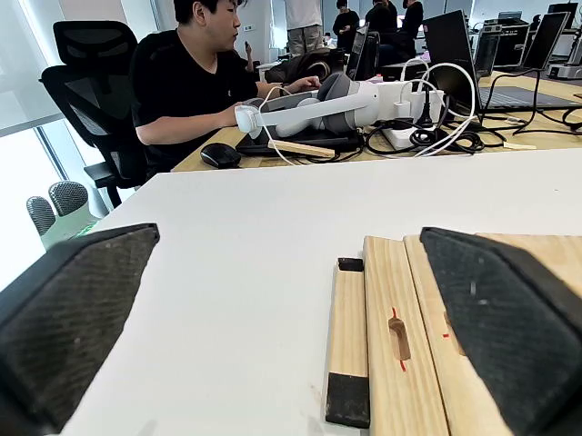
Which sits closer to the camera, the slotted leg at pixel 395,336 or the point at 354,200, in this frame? The slotted leg at pixel 395,336
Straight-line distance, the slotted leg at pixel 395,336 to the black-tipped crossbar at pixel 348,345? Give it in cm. 3.0 cm
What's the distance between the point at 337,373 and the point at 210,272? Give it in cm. 15.3 cm
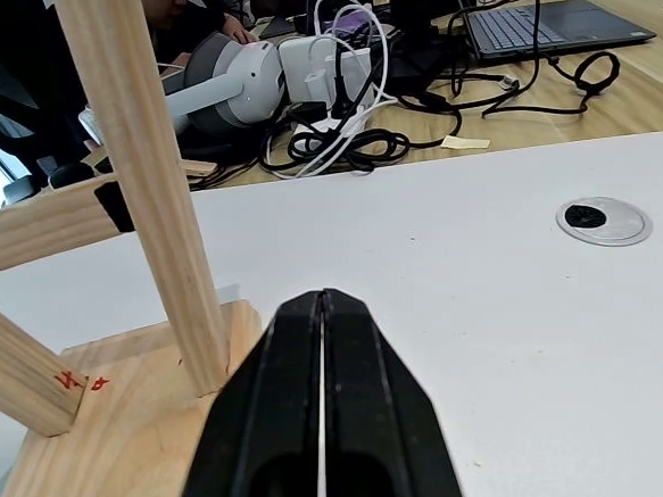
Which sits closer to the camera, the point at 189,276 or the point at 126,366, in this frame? The point at 189,276
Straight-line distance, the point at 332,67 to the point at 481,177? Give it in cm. 25.8 cm
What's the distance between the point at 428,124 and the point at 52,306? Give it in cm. 47.3 cm
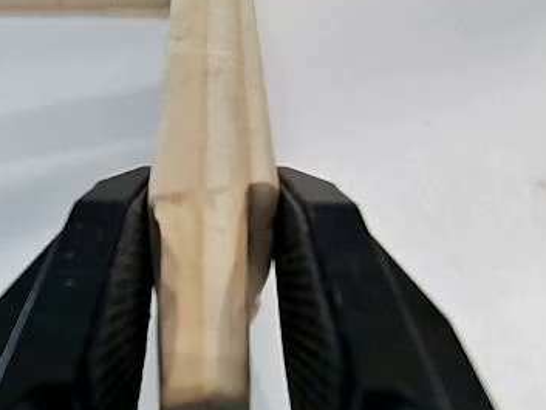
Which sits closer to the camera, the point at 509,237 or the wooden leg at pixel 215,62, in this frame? The wooden leg at pixel 215,62
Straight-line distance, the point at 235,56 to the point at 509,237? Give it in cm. 10.7 cm
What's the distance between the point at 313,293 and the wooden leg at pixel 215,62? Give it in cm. 5.9 cm
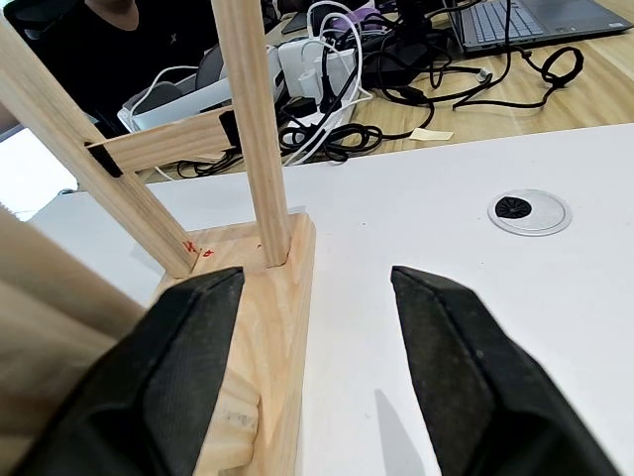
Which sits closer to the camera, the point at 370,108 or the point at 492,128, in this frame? The point at 492,128
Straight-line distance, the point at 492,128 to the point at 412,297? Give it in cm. 37.3 cm
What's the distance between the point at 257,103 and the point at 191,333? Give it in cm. 15.3 cm
